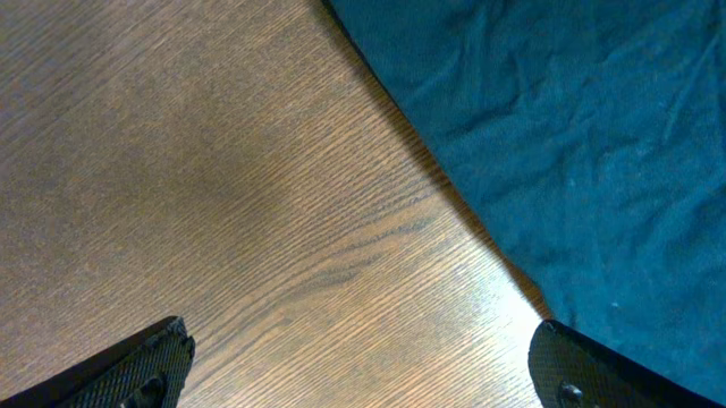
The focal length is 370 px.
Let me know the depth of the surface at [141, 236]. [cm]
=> 21.3 cm.
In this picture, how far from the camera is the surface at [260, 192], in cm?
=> 21.0 cm.
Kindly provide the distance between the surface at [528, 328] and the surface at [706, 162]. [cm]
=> 12.5 cm.
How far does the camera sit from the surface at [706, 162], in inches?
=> 7.3 in.
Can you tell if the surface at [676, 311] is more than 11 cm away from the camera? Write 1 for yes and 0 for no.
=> 1
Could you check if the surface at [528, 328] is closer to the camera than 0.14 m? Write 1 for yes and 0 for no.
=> 0
